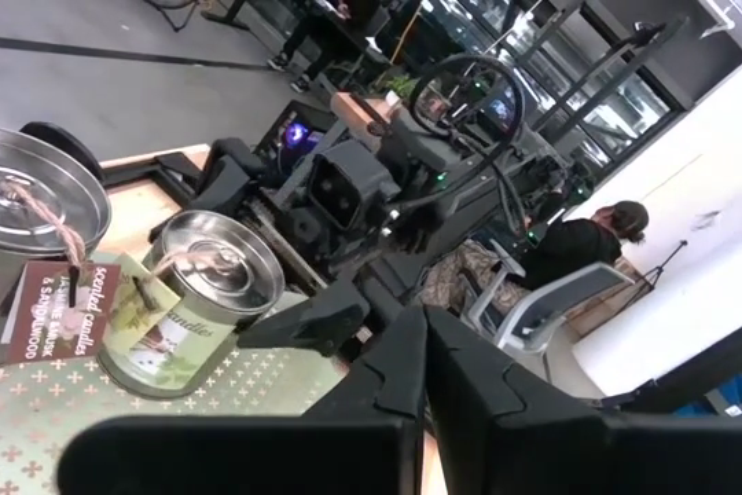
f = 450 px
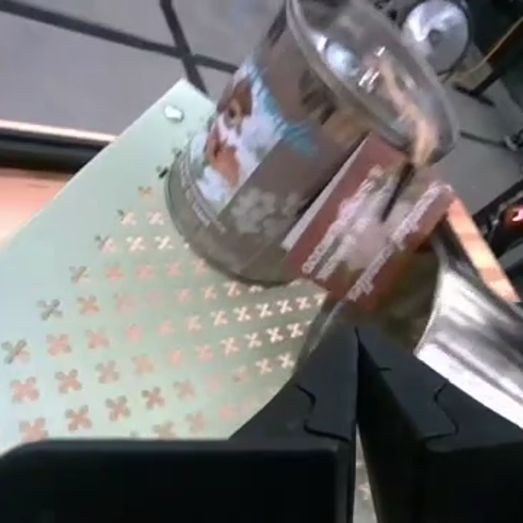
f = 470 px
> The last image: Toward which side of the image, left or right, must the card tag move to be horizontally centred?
left
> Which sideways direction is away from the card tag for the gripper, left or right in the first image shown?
right
